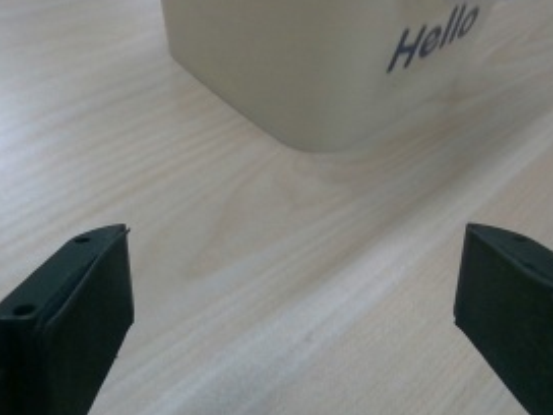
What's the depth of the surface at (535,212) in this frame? 206 mm
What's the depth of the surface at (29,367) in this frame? 61 mm
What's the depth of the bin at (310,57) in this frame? 183 mm
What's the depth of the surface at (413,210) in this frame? 201 mm
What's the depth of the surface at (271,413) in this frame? 137 mm
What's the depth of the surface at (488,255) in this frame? 84 mm
